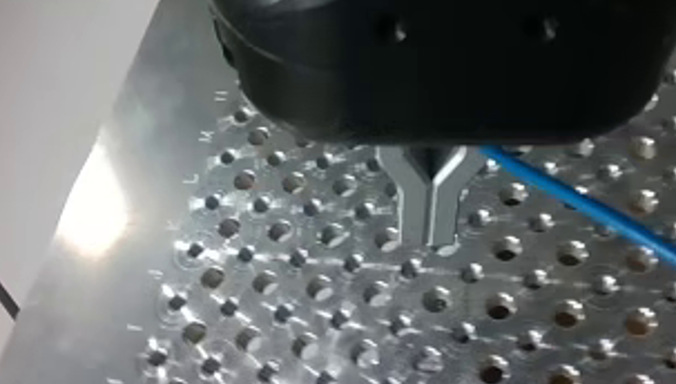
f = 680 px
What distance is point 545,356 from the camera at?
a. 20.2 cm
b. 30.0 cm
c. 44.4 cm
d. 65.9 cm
a.
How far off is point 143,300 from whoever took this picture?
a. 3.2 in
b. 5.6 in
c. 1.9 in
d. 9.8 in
d.
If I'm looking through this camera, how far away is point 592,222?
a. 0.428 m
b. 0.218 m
b.
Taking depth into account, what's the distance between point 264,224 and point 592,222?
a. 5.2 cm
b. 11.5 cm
b.
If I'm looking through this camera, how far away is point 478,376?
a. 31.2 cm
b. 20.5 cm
b.
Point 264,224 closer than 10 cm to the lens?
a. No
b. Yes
a.
